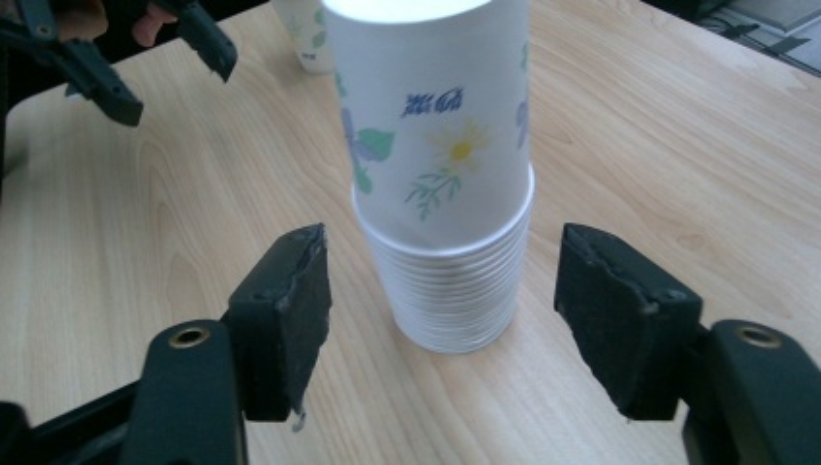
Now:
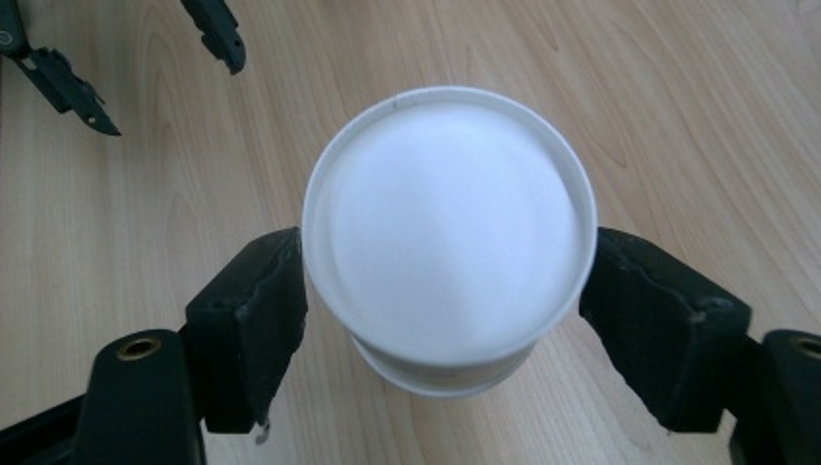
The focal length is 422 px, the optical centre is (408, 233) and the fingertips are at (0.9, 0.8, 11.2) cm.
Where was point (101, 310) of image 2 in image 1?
[101, 375]
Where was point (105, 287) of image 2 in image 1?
[105, 353]
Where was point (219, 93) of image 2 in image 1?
[208, 169]
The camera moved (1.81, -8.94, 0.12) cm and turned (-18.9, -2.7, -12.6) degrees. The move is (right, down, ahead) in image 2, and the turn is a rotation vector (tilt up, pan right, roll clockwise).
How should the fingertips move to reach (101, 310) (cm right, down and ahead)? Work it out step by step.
Same point in image 1: (101, 375)
Lens distortion: small
Corrected for the turn = (101, 375) rotated by (18.9, 2.7, 12.6) degrees = (131, 167)
Shift in y = 167 - 310 = -143 px
Pixels from centre = 167 - 233 = -66 px
Depth = (focal length × move down - pixels from centre × move ahead) / shift = (422 × (-8.94) - (-66) × 0.12) / (-143) = (-3772.68 - (-7.92)) / (-143) = -3764.76 / (-143) = 26.3 cm
Right of the camera ≈ -19.4 cm
Down from the camera ≈ 4.9 cm
Offset = (right, down, depth) - fingertips = (-19.4, 4.9, 26.3) - (0.9, 0.8, 11.2) = (-20.3, 4.1, 15.1) cm
Is that point where the fingertips would close? no
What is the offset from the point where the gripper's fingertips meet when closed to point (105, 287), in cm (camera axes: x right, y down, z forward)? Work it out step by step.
Same point in image 1: (105, 353)
Lens distortion: small
Corrected for the turn = (105, 353) rotated by (18.9, 2.7, 12.6) degrees = (135, 147)
Shift in y = 147 - 287 = -140 px
Pixels from centre = 147 - 233 = -86 px
Depth = (focal length × move down - pixels from centre × move ahead) / shift = (422 × (-8.94) - (-86) × 0.12) / (-140) = (-3772.68 - (-10.32)) / (-140) = -3762.36 / (-140) = 26.9 cm
Right of the camera ≈ -19.6 cm
Down from the camera ≈ 3.5 cm
Offset = (right, down, depth) - fingertips = (-19.6, 3.5, 26.9) - (0.9, 0.8, 11.2) = (-20.5, 2.7, 15.7) cm
Is that point where the fingertips would close? no
